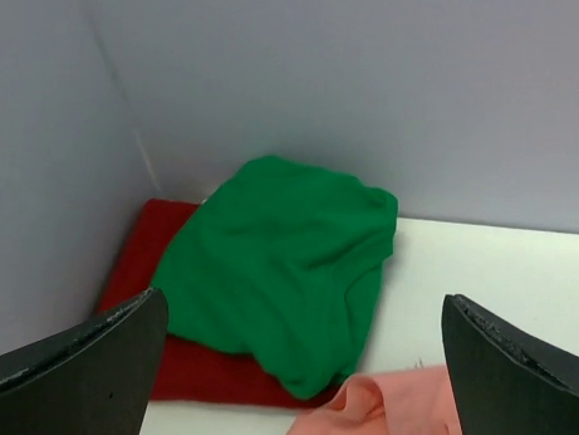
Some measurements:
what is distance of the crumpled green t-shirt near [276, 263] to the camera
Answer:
~403 millimeters.
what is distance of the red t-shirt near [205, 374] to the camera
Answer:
~390 millimeters.
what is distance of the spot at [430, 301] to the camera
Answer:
~443 millimeters.
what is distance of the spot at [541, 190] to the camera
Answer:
~447 millimeters.
